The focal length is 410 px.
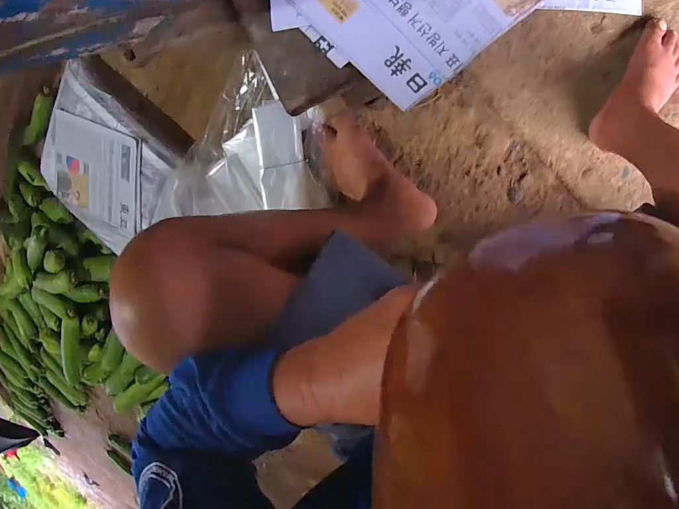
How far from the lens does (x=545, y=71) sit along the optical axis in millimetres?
522

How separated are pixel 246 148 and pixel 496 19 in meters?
0.430

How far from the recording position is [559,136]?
1.838 feet

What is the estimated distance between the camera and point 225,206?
65.7 centimetres

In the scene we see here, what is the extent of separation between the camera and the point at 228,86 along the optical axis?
61.2cm

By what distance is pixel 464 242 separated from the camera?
2.244 ft

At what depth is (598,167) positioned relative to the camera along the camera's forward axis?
22.28 inches

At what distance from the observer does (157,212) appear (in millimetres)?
702

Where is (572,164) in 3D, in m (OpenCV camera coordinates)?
(0.379, -0.147, 0.574)

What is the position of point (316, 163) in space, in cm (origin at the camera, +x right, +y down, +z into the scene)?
(-4.0, -14.1, 63.4)

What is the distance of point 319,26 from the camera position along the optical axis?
36.5 centimetres

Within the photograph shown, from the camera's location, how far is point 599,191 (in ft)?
1.903

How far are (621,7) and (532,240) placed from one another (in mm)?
448

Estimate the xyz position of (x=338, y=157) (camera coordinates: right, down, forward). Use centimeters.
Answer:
(-0.5, -14.9, 62.3)
